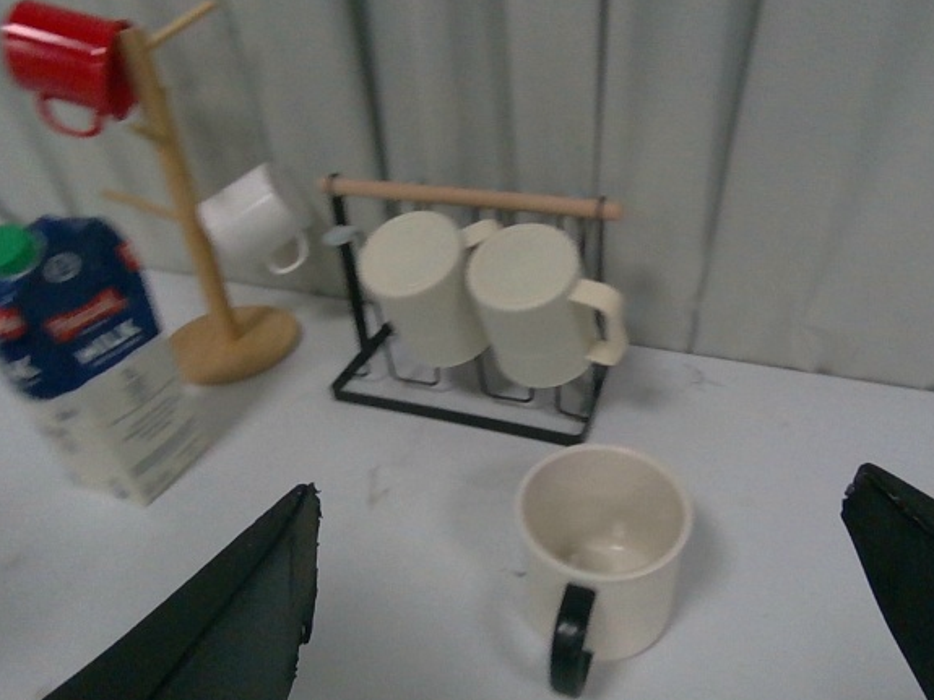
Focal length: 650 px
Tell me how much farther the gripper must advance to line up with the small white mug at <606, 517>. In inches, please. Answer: 9.0 in
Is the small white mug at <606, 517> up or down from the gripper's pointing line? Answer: Down
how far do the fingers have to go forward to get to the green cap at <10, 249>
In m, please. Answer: 0.263 m
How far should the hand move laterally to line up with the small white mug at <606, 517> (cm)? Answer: Right: 5.7 cm
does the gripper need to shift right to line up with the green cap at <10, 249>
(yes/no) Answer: No
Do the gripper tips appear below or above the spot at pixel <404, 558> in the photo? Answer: Above
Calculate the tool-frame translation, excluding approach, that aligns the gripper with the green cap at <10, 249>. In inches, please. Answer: Left: 11.3 in, down: 2.6 in
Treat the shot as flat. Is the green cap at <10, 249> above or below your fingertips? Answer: Above
